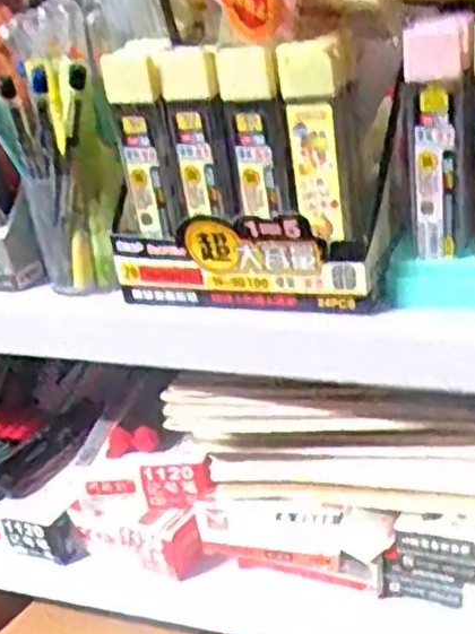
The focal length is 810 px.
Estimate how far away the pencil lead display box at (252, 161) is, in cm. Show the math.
Edges: (111, 239), (370, 239)
Real size ≈ 12.7 cm
Size in pixels = 370 - 111 = 259 px
Distance = focal length × real size / size in pixels = 810 × 12.7 / 259 = 39.7 cm
